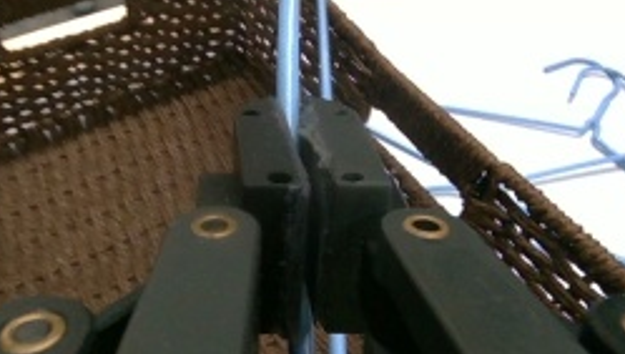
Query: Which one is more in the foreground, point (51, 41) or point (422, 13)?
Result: Point (51, 41).
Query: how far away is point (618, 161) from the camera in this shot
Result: Roughly 42.9 centimeters.
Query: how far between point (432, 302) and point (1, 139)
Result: Roughly 36.1 centimeters.
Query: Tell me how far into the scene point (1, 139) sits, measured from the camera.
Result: Roughly 34.8 centimeters.
